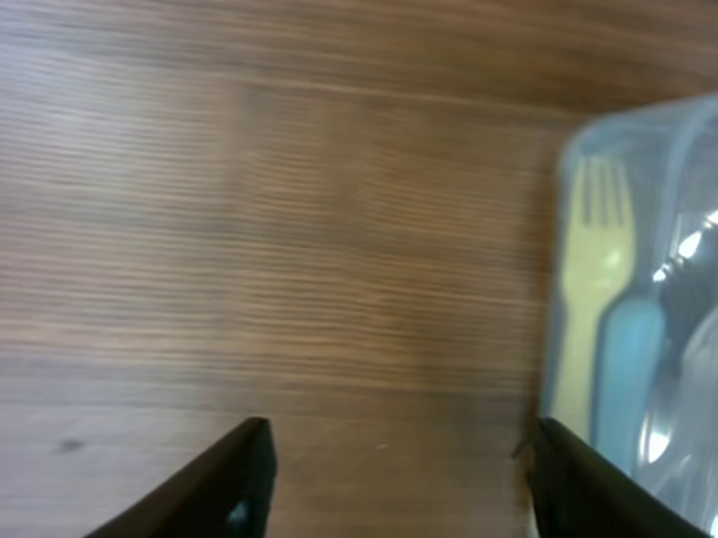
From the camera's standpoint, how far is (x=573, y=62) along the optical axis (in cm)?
16.4

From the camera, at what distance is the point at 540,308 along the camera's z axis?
18.5 centimetres

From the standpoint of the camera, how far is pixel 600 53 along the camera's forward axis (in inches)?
6.45

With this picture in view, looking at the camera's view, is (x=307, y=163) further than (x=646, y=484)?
No

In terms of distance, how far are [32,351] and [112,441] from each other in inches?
1.71

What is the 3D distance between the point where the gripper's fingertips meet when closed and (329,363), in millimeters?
95

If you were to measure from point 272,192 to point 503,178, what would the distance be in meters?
0.082

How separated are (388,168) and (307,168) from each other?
0.092 feet

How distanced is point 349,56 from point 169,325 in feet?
0.372

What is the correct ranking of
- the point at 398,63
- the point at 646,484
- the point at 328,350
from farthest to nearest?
the point at 646,484 > the point at 328,350 > the point at 398,63

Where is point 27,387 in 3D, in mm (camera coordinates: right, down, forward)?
(-119, 43, 185)

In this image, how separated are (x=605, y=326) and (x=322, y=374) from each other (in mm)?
115

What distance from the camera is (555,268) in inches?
7.15

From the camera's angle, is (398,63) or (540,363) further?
(540,363)

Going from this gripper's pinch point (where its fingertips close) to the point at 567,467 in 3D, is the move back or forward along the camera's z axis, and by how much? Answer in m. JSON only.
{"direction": "back", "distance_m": 0.024}

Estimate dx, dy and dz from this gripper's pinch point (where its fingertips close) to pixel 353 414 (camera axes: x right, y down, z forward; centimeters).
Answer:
(-1.0, 2.4, 9.8)

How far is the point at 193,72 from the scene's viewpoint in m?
0.163

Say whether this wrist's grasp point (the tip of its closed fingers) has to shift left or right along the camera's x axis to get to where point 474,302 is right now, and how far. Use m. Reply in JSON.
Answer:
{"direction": "right", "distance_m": 0.036}

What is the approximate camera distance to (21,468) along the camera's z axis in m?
0.193

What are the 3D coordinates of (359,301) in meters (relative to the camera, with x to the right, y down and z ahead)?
(0.001, 0.012, 0.182)

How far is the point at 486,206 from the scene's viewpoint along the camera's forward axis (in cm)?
17.5

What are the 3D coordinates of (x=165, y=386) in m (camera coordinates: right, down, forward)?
(-0.071, 0.044, 0.187)

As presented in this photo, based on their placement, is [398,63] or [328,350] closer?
[398,63]

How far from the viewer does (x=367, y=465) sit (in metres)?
0.199

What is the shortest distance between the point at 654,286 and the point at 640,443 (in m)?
0.072

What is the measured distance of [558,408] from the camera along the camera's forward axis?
0.643 feet

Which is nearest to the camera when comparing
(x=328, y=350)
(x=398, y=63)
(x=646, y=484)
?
(x=398, y=63)
